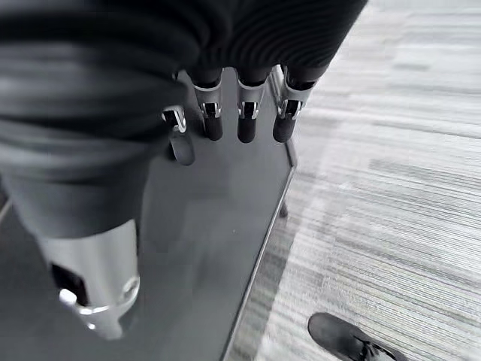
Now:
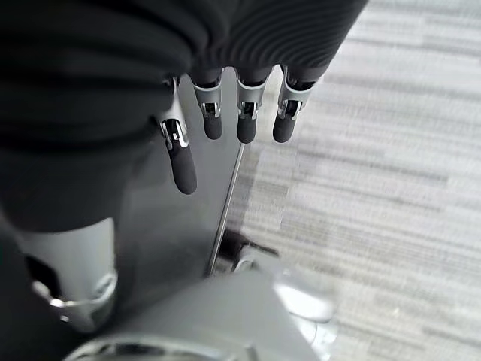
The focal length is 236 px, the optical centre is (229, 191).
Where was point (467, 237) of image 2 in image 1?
out of view
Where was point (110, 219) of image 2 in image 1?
on the gripper
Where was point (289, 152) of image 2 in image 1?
[327, 239]
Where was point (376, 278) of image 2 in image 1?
out of view
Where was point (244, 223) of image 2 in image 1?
[274, 310]
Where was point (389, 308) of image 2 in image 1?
out of view
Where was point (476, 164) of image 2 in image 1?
out of view
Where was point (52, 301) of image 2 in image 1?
on the gripper
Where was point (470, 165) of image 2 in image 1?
out of view
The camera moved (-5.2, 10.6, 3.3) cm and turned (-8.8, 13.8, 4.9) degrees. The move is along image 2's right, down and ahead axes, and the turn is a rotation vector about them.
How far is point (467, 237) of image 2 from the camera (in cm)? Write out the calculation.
In image 1: out of view, so can't triangulate
Depth by eye ≈ 49.6 cm
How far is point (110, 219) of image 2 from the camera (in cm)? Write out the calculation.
In image 1: it moves with the camera, so can't triangulate
Depth by eye ≈ 7.8 cm
